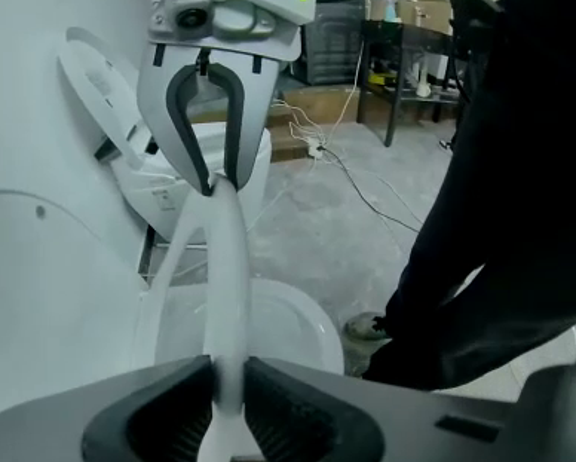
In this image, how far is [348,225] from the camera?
3.905 ft

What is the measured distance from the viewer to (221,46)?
0.413 feet

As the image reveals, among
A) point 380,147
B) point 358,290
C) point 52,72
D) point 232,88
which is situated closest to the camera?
point 232,88

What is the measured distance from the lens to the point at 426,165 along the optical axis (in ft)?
5.120

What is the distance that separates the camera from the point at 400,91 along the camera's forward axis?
145.1 cm

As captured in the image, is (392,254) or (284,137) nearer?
(392,254)

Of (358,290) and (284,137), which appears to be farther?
(284,137)

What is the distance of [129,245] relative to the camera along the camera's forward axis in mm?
795

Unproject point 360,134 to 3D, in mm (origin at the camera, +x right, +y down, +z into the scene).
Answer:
(582, -746, 1734)

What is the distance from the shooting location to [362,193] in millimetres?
1331

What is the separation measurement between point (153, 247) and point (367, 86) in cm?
189.4

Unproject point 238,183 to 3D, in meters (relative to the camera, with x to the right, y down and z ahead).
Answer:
(-0.037, -0.037, 0.169)

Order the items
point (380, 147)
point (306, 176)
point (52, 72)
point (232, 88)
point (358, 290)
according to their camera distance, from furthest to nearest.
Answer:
1. point (380, 147)
2. point (306, 176)
3. point (358, 290)
4. point (52, 72)
5. point (232, 88)

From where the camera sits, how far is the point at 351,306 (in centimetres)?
93.5

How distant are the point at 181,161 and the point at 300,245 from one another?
966mm

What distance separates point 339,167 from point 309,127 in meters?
0.441

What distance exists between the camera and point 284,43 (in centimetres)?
13.7

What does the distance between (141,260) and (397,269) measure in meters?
1.179

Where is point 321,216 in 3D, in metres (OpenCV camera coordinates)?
(0.177, -0.078, 1.214)

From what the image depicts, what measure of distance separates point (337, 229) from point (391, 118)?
1.035m

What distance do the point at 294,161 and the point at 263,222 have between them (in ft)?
1.794

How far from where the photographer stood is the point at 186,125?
143 millimetres

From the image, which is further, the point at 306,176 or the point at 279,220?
the point at 306,176
